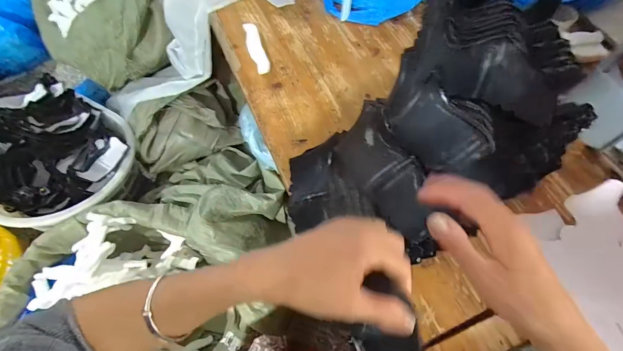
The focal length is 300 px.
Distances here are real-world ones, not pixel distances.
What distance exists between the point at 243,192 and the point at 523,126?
0.690 metres

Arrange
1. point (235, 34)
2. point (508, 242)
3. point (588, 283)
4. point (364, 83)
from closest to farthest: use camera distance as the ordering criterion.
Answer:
point (508, 242) < point (588, 283) < point (364, 83) < point (235, 34)

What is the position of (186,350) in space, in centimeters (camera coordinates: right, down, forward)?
(-38.2, 53.4, 92.6)

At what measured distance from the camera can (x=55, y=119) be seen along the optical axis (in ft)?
3.699

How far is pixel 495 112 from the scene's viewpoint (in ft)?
1.207

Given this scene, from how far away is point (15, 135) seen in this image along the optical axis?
1.173 m

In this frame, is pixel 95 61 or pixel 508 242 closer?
pixel 508 242

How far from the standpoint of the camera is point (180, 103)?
39.76 inches

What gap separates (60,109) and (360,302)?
144.4 centimetres

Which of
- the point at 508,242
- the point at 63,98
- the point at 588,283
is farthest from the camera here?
the point at 63,98

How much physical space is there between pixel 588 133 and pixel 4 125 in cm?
173.2

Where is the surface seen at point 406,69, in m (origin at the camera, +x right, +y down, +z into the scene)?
(0.134, -0.149, 0.428)

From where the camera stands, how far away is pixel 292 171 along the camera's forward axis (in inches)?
19.16

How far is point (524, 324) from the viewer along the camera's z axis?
0.710 ft

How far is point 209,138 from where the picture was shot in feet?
3.602

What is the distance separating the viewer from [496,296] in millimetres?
226

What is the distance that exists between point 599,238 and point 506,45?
27.5 cm

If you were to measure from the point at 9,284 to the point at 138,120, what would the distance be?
591 millimetres

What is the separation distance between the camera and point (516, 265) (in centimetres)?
22.6

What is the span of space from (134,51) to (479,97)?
3.931 feet

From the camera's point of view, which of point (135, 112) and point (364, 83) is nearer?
point (364, 83)

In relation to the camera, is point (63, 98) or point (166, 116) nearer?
point (166, 116)

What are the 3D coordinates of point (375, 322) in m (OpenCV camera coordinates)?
(0.047, 0.108, 0.222)
